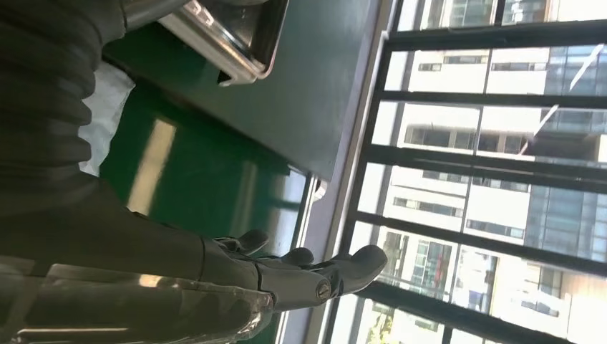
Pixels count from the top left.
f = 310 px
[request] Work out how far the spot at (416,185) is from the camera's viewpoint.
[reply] 2.69m
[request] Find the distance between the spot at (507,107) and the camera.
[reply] 2.49m
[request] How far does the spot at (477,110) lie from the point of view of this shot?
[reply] 2.59m
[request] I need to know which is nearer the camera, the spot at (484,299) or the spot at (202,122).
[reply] The spot at (202,122)
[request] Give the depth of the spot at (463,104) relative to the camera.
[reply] 2.66m
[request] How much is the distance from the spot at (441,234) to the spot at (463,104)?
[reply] 1.15m
